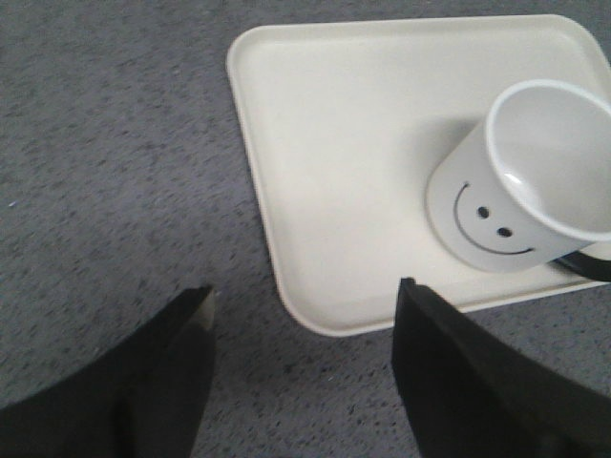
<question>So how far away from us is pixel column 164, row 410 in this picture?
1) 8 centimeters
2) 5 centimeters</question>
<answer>1)</answer>
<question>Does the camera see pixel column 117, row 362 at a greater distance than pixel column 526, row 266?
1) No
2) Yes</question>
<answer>1)</answer>
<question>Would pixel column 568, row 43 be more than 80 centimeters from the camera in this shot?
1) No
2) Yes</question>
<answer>1)</answer>
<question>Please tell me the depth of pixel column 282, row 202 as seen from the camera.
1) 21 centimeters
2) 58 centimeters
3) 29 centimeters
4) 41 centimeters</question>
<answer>3)</answer>
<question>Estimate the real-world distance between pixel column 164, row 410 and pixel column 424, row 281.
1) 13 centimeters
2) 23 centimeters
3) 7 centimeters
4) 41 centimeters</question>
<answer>2)</answer>
